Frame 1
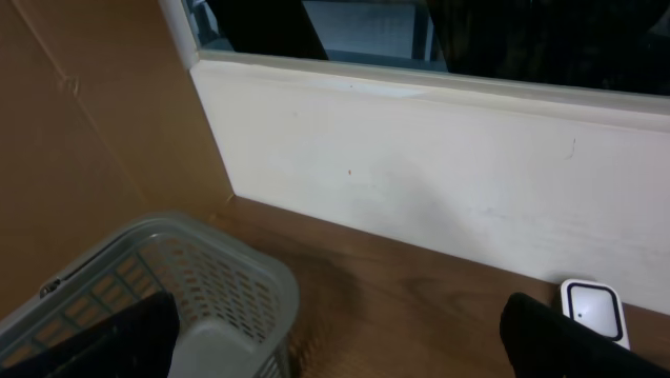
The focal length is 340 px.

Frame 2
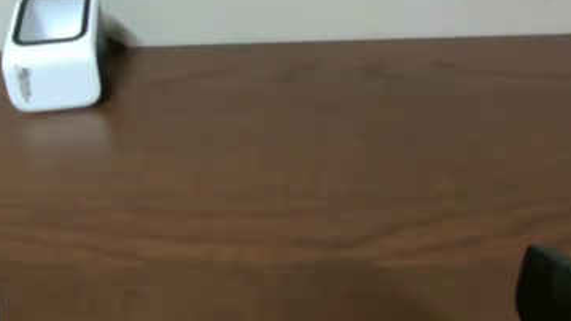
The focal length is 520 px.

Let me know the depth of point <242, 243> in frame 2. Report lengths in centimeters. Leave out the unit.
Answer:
34.3
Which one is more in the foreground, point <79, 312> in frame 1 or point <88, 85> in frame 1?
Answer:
point <79, 312> in frame 1
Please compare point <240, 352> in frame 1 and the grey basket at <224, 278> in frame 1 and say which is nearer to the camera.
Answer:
grey basket at <224, 278> in frame 1
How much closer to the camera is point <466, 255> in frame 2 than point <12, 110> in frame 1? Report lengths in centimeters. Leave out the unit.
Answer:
12.1
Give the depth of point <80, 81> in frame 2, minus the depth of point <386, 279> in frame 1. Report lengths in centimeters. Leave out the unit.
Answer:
-25.3
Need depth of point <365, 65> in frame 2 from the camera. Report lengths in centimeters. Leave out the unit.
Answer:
55.3
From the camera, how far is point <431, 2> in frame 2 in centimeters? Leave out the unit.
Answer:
58.3
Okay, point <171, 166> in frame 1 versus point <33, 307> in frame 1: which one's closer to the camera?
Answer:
point <33, 307> in frame 1
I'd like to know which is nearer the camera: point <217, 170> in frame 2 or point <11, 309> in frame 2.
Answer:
point <11, 309> in frame 2
